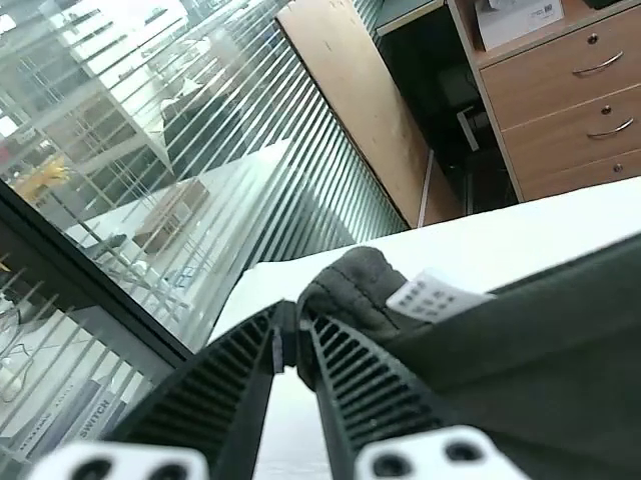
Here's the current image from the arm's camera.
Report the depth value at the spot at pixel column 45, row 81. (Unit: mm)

About 637 mm.

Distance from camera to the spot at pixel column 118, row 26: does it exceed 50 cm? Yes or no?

Yes.

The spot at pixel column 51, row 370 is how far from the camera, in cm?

About 55.7 cm.

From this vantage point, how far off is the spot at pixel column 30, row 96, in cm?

About 61.4 cm.

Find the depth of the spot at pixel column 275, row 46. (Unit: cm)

About 119.9 cm.

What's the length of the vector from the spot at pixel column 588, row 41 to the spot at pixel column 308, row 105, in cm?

About 76.0 cm.

